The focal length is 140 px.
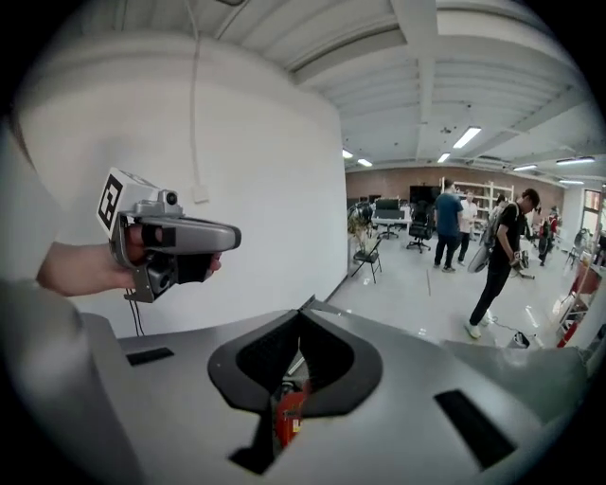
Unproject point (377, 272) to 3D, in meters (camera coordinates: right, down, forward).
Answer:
(1.480, 0.650, 2.644)

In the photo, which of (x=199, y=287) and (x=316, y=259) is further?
(x=316, y=259)

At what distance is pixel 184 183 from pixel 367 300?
2435 millimetres

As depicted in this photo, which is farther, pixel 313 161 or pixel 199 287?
pixel 313 161

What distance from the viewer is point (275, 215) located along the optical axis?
3.737ft

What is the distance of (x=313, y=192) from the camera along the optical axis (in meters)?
1.501

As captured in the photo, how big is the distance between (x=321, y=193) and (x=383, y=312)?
1.769 m

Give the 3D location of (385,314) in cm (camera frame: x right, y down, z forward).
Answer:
(111.0, 101.1, 164.4)

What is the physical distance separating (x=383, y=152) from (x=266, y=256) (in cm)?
498.1

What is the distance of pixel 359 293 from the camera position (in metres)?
2.155

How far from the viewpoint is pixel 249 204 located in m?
0.953

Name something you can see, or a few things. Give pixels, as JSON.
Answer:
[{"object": "vacuum cleaner", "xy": [289, 416]}]

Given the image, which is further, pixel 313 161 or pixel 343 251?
pixel 343 251

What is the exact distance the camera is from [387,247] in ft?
11.984

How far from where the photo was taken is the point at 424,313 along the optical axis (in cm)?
148.5

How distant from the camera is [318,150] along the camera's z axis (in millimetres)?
1484

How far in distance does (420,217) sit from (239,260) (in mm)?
6068

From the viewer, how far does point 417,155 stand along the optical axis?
3616 mm
